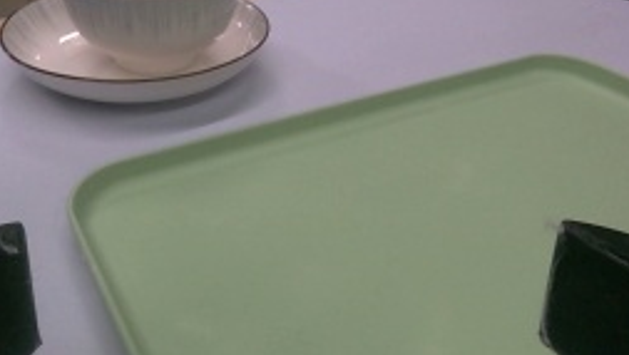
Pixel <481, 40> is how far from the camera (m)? It's about 0.473 m away.
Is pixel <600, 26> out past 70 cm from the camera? no
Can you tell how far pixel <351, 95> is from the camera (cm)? It's roughly 36.9 cm from the lens.
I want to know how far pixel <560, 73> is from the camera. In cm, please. Its depth is about 42.4 cm.
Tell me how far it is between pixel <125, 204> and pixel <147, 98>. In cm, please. Roughly 8.4 cm in a straight line.
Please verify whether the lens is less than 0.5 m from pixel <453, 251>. yes
